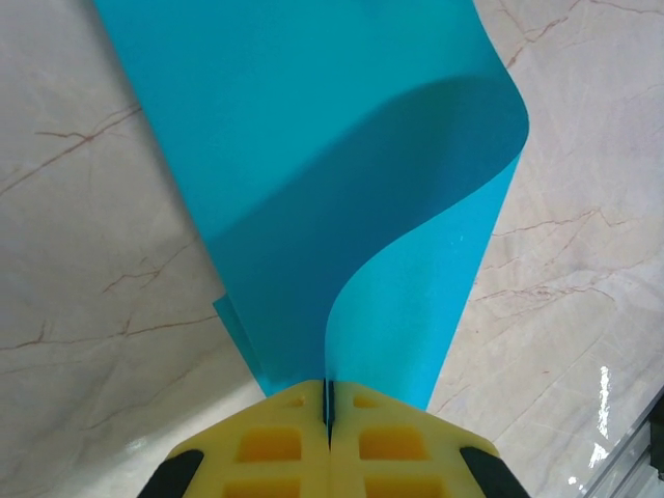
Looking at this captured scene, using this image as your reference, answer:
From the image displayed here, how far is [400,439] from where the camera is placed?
0.227ft

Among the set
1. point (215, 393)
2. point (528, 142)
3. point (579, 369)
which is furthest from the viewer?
point (579, 369)

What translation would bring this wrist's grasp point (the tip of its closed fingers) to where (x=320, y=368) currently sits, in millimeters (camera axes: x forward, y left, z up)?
(0, 2, 8)

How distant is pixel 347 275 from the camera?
0.306ft

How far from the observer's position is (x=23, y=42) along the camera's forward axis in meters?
0.07

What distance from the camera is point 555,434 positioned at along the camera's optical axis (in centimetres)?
20.1

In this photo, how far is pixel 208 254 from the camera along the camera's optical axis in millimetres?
91

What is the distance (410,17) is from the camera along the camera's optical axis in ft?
0.29

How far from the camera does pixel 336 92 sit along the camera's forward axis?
8.2cm

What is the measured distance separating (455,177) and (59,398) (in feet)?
0.34

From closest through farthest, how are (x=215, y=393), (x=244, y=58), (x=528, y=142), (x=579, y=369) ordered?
(x=244, y=58) < (x=215, y=393) < (x=528, y=142) < (x=579, y=369)

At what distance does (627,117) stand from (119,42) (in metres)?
0.20

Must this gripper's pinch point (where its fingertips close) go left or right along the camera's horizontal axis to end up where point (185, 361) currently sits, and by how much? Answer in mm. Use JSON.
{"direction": "left", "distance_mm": 33}

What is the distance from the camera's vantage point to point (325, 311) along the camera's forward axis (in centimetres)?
9.1

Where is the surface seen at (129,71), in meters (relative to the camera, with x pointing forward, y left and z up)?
(0.075, 0.037, 0.034)

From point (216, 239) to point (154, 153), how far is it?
2.1cm

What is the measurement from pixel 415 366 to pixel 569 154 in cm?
11.4

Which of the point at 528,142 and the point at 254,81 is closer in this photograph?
the point at 254,81

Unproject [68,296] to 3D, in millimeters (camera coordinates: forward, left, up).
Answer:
(79, 50, -9)

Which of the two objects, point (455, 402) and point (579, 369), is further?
point (579, 369)

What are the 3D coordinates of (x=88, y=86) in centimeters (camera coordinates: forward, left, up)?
(7.4, 4.3, 3.0)

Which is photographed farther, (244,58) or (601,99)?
(601,99)

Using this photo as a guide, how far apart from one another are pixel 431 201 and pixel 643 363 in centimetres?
23.4

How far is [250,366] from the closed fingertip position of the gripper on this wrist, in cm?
2.3

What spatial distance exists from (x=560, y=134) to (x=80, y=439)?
17.8 centimetres

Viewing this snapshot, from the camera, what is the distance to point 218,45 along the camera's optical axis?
0.07 m

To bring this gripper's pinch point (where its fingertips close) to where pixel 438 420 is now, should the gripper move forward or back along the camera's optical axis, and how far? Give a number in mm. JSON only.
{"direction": "back", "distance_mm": 23}
